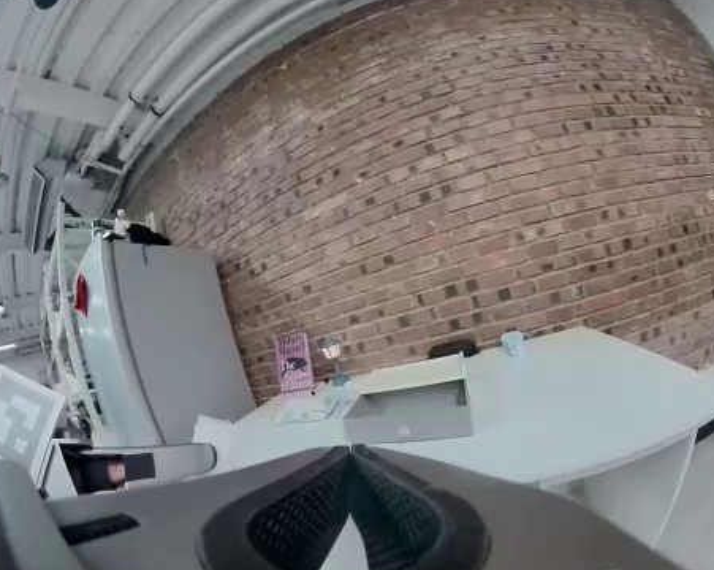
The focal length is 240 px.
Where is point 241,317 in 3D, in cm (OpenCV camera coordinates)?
(-58.4, 15.1, 112.7)

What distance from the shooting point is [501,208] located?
0.774 m

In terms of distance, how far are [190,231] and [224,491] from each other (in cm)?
159.4

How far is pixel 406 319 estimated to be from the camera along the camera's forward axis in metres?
0.872

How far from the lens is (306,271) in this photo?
1007 millimetres

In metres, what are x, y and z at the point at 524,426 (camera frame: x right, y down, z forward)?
(0.280, 0.219, 0.302)

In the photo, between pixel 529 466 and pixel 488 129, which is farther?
pixel 488 129

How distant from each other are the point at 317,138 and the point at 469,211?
0.705m

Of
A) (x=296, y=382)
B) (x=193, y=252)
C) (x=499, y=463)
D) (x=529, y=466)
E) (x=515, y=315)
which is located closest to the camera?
(x=529, y=466)

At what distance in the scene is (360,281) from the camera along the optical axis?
0.931m

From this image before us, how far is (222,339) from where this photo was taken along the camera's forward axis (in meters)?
0.988

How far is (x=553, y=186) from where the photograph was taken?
2.332 feet

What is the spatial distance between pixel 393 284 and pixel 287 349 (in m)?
0.526

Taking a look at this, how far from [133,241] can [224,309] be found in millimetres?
503

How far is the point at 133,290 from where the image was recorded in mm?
674

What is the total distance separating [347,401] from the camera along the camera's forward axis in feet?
2.162

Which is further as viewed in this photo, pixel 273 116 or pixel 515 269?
pixel 273 116

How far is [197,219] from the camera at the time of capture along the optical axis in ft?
4.108

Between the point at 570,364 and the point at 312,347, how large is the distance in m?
0.901

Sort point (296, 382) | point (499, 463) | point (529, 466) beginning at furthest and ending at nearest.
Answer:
point (296, 382) > point (499, 463) > point (529, 466)

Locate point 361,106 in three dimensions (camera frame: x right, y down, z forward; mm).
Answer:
(25, -765, 941)

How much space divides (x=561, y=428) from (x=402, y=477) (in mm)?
385

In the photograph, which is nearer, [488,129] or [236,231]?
[488,129]
